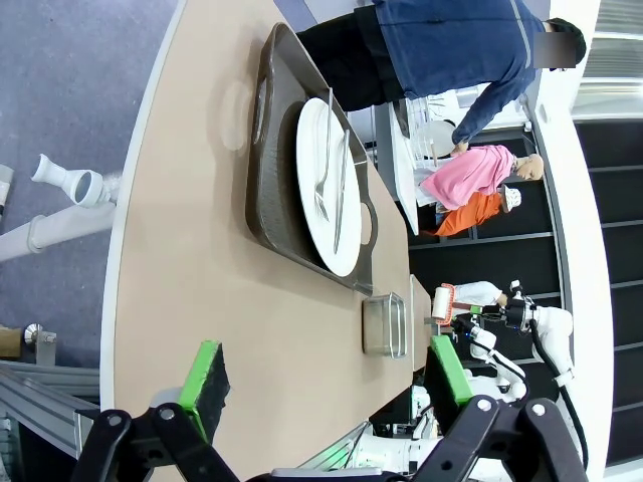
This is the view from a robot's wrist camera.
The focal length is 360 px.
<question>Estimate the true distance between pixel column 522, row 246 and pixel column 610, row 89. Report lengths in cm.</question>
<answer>232.5 cm</answer>
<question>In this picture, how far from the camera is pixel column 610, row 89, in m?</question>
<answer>3.112 m</answer>
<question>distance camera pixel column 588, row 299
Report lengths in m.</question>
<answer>3.344 m</answer>
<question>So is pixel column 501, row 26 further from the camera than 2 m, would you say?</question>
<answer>no</answer>
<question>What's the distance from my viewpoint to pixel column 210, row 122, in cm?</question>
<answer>29.3 cm</answer>
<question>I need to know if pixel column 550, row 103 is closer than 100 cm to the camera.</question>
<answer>no</answer>
